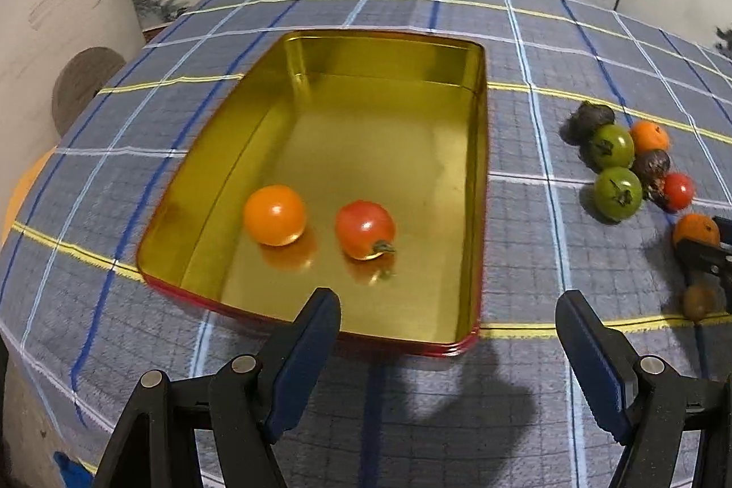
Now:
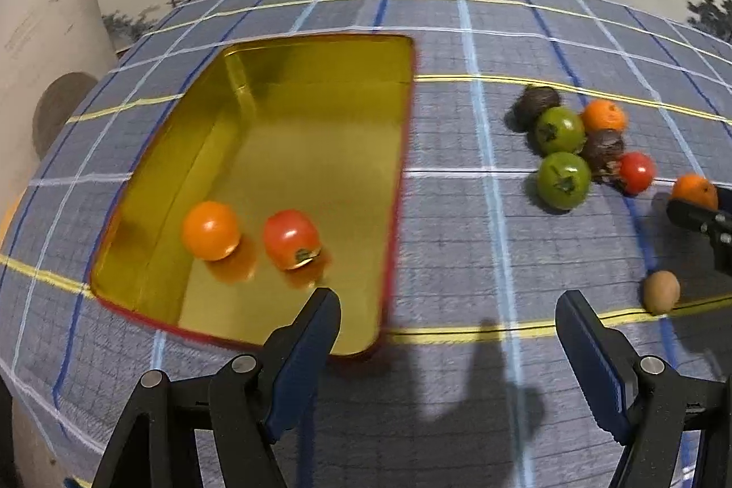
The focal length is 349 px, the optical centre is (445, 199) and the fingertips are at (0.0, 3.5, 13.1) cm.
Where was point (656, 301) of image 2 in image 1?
[694, 309]
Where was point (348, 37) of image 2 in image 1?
[409, 37]
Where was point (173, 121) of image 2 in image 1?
[233, 99]
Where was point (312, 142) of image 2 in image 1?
[374, 136]
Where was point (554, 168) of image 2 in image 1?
[612, 182]
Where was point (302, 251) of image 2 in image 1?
[380, 243]
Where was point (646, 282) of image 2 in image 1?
[685, 292]
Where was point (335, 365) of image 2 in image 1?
[405, 358]
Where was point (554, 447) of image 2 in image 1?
[605, 438]
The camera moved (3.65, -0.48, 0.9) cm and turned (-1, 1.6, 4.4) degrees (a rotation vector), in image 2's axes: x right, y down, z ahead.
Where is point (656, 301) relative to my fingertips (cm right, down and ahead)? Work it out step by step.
Match in image 1: (694, 309)
Lens distortion: too large to triangulate
Depth ~ 17.1 cm
Right of the camera ~ 12.3 cm
Down from the camera ~ 6.0 cm
From the fingertips = (right, down, depth) - fingertips = (12.3, 6.0, 17.1) - (0.0, 3.5, 13.1) = (12.3, 2.5, 4.0) cm
Between the fingers? no
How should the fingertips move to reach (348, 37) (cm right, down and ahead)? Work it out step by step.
Match in image 1: (409, 37)
Lens distortion: too large to triangulate
Depth ~ 24.7 cm
Right of the camera ~ -7.7 cm
Down from the camera ~ -12.8 cm
From the fingertips = (right, down, depth) - fingertips = (-7.7, -12.8, 24.7) - (0.0, 3.5, 13.1) = (-7.7, -16.3, 11.6) cm
Between the fingers? no
